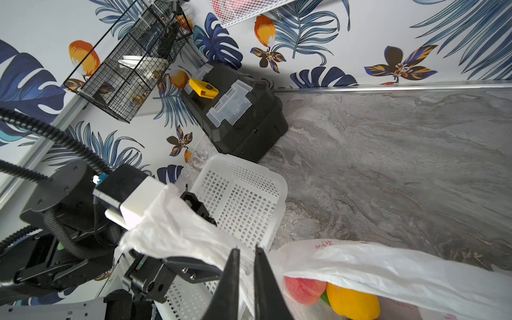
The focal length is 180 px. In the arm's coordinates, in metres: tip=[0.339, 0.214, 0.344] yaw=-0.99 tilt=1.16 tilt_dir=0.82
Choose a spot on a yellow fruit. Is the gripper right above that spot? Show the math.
Yellow fruit: pixel (356, 304)
Spot straight below the gripper: (337, 288)
Error right in the picture ≈ 0.028 m
Error up in the picture ≈ -0.022 m
Picture right, in the arm's axes = (cos(yaw), sin(yaw)) = (cos(-0.99), sin(-0.99)) = (0.549, -0.836)
Picture up, in the arm's axes = (-sin(yaw), cos(yaw)) = (0.836, 0.549)
Move = error right * picture right + error up * picture up = 0.028 * (0.549, -0.836) + (-0.022) * (0.836, 0.549) = (-0.003, -0.035) m
Goal = tip + move = (0.339, 0.214) + (-0.003, -0.035) = (0.336, 0.179) m
Length of the move = sqrt((-0.003)^2 + (-0.035)^2) = 0.035 m
Lined up (within 0.02 m)? 0.035 >= 0.02, so no
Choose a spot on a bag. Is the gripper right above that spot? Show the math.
Bag: pixel (424, 287)
Spot straight below the gripper: (337, 288)
Error right in the picture ≈ 0.095 m
Error up in the picture ≈ -0.007 m
Picture right, in the arm's axes = (cos(yaw), sin(yaw)) = (cos(-0.99), sin(-0.99)) = (0.549, -0.836)
Picture up, in the arm's axes = (-sin(yaw), cos(yaw)) = (0.836, 0.549)
Move = error right * picture right + error up * picture up = 0.095 * (0.549, -0.836) + (-0.007) * (0.836, 0.549) = (0.046, -0.083) m
Goal = tip + move = (0.339, 0.214) + (0.046, -0.083) = (0.385, 0.131) m
Length of the move = sqrt(0.046^2 + (-0.083)^2) = 0.095 m
Lined up (within 0.02 m)? 0.095 >= 0.02, so no
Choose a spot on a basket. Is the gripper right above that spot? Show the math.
Basket: pixel (242, 192)
Spot straight below the gripper: (337, 288)
Error right in the picture ≈ -0.204 m
Error up in the picture ≈ 0.222 m
Picture right, in the arm's axes = (cos(yaw), sin(yaw)) = (cos(-0.99), sin(-0.99)) = (0.549, -0.836)
Picture up, in the arm's axes = (-sin(yaw), cos(yaw)) = (0.836, 0.549)
Move = error right * picture right + error up * picture up = -0.204 * (0.549, -0.836) + 0.222 * (0.836, 0.549) = (0.074, 0.292) m
Goal = tip + move = (0.339, 0.214) + (0.074, 0.292) = (0.413, 0.506) m
Length of the move = sqrt(0.074^2 + 0.292^2) = 0.301 m
Lined up (within 0.02 m)? 0.301 >= 0.02, so no
